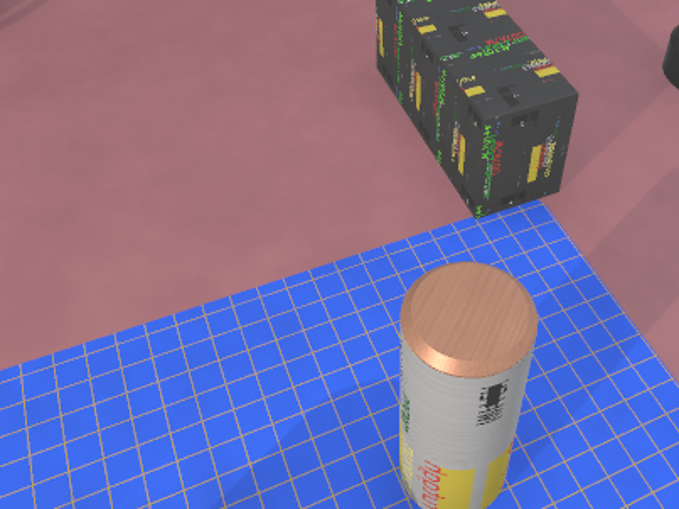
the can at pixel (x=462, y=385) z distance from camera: 29.3cm.
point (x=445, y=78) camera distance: 48.0cm.
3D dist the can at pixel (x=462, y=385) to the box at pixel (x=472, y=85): 22.5cm.
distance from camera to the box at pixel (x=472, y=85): 46.0cm.
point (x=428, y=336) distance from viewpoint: 29.6cm.
